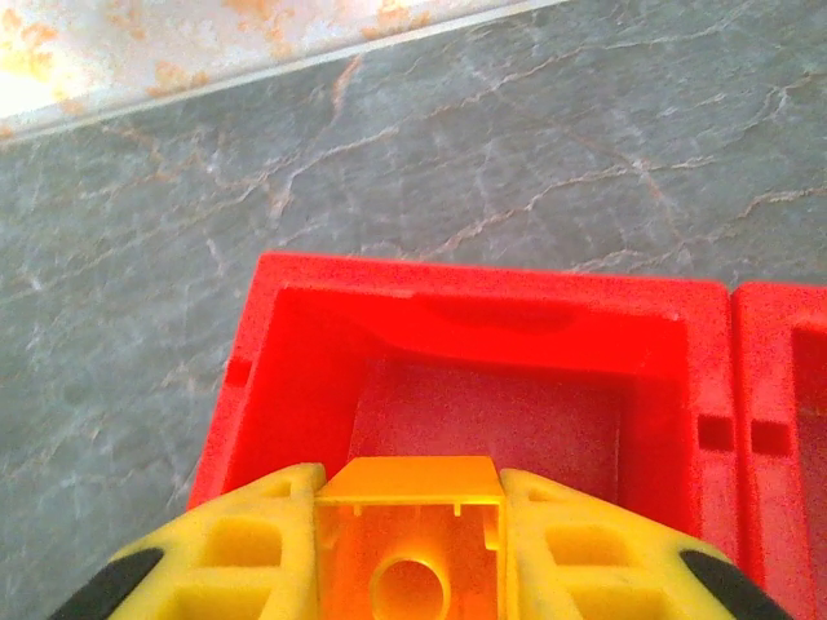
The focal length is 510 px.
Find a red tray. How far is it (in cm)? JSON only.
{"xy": [589, 381], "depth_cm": 17.5}
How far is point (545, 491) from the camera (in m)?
0.081
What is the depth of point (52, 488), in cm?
21.6
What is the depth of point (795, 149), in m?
0.205
